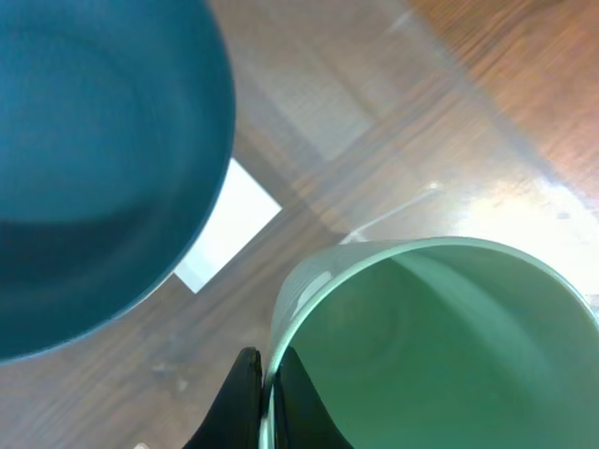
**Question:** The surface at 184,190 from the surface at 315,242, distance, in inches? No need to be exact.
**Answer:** The surface at 184,190 and the surface at 315,242 are 4 in apart.

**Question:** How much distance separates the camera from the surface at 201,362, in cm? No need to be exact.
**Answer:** In this image, the depth of the surface at 201,362 is roughly 23 cm.

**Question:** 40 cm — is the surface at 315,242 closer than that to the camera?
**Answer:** yep

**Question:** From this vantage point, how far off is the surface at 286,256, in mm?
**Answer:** The distance from the camera to the surface at 286,256 is 246 mm.

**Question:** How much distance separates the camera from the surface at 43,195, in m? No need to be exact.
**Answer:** From the viewpoint of this photo, the surface at 43,195 is 0.20 m away.

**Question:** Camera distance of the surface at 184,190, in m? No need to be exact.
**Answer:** Relative to the camera, the surface at 184,190 sits at a depth of 0.19 m.

